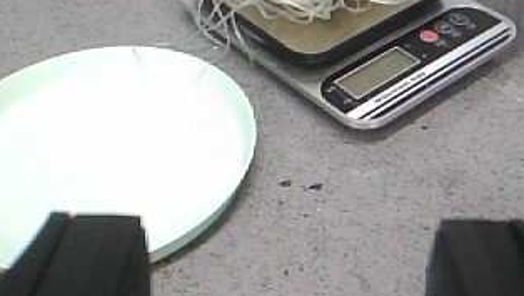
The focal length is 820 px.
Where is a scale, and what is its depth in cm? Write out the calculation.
Position in the image: (369, 64)
Opposite edges: (276, 75), (513, 24)
Size in pixels = √((513 − 276)² + (75 − 24)²) = 242 px
Physical size ≈ 16.0 cm
Distance from the camera = focal length × physical size ÷ size in pixels = 820 × 16.0 ÷ 242 = 54.2 cm
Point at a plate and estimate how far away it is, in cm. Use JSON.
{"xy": [141, 131], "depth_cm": 48.8}
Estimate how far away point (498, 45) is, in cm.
51.9
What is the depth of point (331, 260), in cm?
41.3
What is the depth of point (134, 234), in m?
0.106
